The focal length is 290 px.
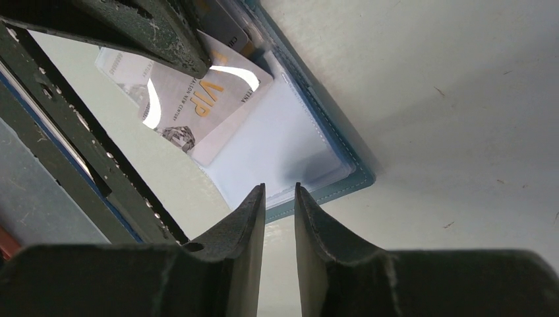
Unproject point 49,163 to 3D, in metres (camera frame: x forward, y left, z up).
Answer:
(0.291, 0.240, -0.005)

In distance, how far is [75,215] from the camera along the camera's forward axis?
0.335 metres

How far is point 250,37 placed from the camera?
13.0cm

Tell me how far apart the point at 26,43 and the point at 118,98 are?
92 mm

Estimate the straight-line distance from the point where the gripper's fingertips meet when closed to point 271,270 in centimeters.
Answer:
11.1

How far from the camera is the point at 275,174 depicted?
15.8 cm

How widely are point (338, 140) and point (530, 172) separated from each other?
3.16 inches

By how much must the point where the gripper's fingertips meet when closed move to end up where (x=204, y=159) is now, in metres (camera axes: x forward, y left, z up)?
(0.030, 0.047, 0.016)

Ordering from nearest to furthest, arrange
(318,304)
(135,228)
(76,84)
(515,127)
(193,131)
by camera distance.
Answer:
(318,304) < (515,127) < (193,131) < (76,84) < (135,228)

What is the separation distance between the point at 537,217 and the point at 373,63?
0.328ft

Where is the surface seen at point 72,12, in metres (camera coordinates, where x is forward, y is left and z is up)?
(0.111, 0.083, 0.057)

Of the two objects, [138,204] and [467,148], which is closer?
[467,148]

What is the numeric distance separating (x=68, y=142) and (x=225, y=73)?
21.4 cm

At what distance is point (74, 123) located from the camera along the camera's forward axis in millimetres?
241

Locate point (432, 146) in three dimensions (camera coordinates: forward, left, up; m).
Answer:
(0.129, -0.068, 0.006)

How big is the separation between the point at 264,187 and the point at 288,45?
68 mm

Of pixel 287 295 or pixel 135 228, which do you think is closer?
pixel 287 295

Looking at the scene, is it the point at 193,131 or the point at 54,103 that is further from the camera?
the point at 54,103

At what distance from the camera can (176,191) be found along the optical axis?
0.231 meters

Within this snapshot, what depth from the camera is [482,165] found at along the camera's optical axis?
12.4cm

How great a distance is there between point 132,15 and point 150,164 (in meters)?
0.140

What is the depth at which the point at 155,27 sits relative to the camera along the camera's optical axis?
0.114m

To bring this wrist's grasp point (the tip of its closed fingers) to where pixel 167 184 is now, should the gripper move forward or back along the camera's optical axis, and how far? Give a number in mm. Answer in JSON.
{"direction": "forward", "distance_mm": 82}

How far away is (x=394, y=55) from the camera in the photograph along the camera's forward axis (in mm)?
117

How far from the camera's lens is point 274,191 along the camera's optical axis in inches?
6.47

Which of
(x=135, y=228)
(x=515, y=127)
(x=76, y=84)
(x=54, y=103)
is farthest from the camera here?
(x=135, y=228)

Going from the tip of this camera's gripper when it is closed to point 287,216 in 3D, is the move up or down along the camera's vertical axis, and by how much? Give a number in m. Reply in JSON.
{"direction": "down", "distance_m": 0.021}
